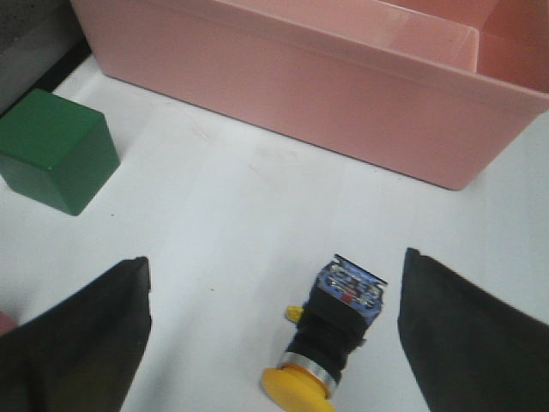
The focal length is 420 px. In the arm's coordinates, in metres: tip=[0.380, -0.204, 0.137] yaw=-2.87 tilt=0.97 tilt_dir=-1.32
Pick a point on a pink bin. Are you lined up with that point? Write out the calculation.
Pink bin: pixel (414, 87)
Going straight down, the gripper lands at: (260, 380)
Error right in the image ≈ 0.079 m
Error up in the image ≈ 0.143 m
Image right, in the arm's axes = (cos(yaw), sin(yaw)) = (cos(-2.87), sin(-2.87)) = (-0.963, -0.268)
Image up, in the arm's axes = (-sin(yaw), cos(yaw)) = (0.268, -0.963)
Move = error right * image right + error up * image up = 0.079 * (-0.963, -0.268) + 0.143 * (0.268, -0.963) = (-0.038, -0.159) m
New position = tip + move = (0.380, -0.204) + (-0.038, -0.159) = (0.342, -0.363) m
Length of the move = sqrt((-0.038)^2 + (-0.159)^2) = 0.163 m
Lined up (within 0.02 m)? 0.163 >= 0.02, so no
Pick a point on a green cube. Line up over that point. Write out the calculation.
Green cube: pixel (57, 152)
Going straight down, the gripper lands at: (260, 380)
Error right in the image ≈ -0.111 m
Error up in the image ≈ 0.102 m
Image right, in the arm's axes = (cos(yaw), sin(yaw)) = (cos(-2.87), sin(-2.87)) = (-0.963, -0.268)
Image up, in the arm's axes = (-sin(yaw), cos(yaw)) = (0.268, -0.963)
Move = error right * image right + error up * image up = -0.111 * (-0.963, -0.268) + 0.102 * (0.268, -0.963) = (0.134, -0.068) m
New position = tip + move = (0.380, -0.204) + (0.134, -0.068) = (0.514, -0.272) m
Length of the move = sqrt(0.134^2 + (-0.068)^2) = 0.150 m
Lined up before the move (within 0.02 m)? 0.150 >= 0.02, so no
